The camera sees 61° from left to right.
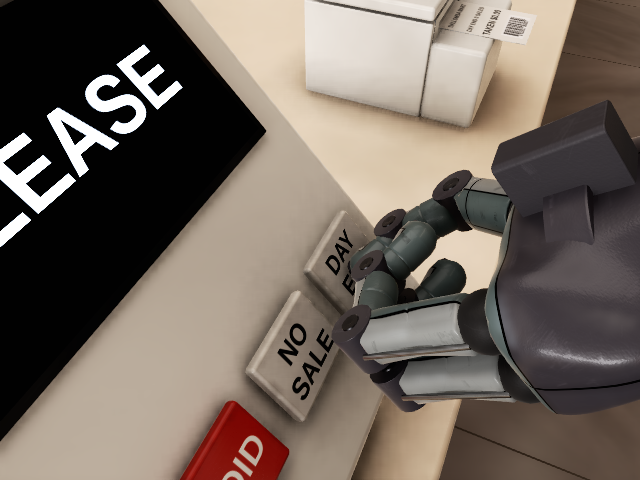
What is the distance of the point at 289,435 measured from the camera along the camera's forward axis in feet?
0.73

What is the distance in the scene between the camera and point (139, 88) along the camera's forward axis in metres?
0.21

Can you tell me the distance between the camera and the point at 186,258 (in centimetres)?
20.9

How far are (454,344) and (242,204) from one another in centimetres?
11.3

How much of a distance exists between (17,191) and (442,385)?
0.490ft

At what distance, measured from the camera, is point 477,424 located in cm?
119.6

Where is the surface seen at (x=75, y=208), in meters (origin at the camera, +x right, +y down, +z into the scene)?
(-0.081, -0.010, 0.182)

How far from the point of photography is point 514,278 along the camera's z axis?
14.2cm

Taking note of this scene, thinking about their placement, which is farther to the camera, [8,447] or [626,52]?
[626,52]

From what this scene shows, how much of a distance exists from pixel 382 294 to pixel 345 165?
0.816 feet

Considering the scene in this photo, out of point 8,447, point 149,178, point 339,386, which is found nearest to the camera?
point 8,447

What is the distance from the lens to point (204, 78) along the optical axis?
0.23 metres

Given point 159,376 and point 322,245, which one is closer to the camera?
point 159,376

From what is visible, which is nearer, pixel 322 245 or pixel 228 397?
pixel 228 397

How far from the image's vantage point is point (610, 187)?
13.9 centimetres

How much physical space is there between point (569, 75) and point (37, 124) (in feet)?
7.77

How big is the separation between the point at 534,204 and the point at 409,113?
0.34 meters

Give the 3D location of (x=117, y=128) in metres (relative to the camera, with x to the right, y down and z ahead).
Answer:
(-0.074, -0.041, 0.199)

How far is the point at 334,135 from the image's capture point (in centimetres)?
46.4

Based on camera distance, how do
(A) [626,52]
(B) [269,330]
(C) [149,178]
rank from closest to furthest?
(C) [149,178] → (B) [269,330] → (A) [626,52]

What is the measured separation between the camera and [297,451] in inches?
8.79

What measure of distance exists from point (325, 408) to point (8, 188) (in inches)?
5.92

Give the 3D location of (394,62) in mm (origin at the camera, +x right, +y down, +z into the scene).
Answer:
(62, -147, 454)
